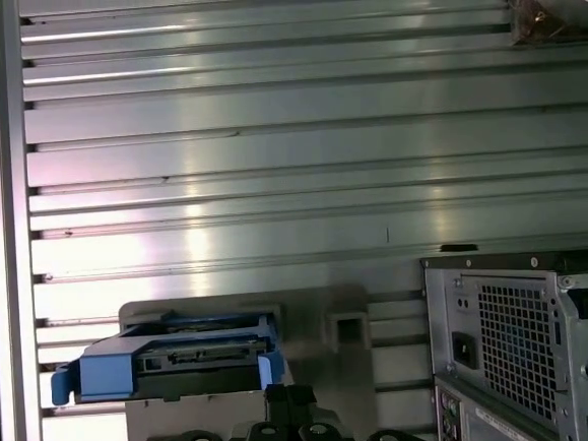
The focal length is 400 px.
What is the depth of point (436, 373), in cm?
34.9
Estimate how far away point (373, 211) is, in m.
0.36
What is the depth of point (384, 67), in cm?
37.0
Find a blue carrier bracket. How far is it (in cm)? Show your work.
Location: (174, 356)
Edge pixels: (73, 361), (279, 350)
Size in the image = √((279 − 73)² + (361 − 350)²) = 206 px
Real size ≈ 10.6 cm
Depth = focal length × real size ÷ size in the image = 400 × 10.6 ÷ 206 = 20.6 cm
